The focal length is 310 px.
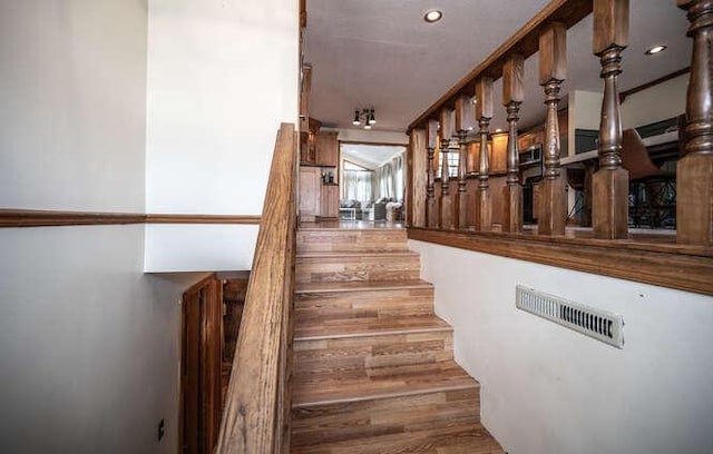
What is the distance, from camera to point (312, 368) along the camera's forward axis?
150 cm

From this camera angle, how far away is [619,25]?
2.83 ft

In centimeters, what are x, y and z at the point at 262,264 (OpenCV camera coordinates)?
(-23, 9, 76)

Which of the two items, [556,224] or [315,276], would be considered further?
[315,276]

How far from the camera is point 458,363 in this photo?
160cm

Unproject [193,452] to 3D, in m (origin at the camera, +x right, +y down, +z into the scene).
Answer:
(-1.73, 2.40, 3.24)

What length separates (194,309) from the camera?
3184 mm

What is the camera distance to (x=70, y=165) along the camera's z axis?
120 cm

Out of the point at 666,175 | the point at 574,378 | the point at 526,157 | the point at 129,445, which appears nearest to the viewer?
the point at 574,378

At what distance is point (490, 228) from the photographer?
1484mm

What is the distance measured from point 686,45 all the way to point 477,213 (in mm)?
3949

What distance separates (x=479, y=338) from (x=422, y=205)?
1092mm

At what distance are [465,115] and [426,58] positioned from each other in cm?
258

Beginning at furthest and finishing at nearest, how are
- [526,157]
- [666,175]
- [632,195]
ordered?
[526,157]
[632,195]
[666,175]

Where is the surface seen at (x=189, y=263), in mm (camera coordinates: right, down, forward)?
(-1113, 242, 2041)

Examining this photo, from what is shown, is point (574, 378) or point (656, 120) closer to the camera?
point (574, 378)

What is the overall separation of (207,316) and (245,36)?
298cm

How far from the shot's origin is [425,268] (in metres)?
2.08

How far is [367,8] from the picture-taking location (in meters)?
2.86

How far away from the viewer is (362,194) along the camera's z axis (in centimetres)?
1530

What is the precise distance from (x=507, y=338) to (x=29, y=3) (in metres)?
2.08

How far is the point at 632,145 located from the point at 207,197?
3007mm

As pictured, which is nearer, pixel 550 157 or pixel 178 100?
pixel 550 157
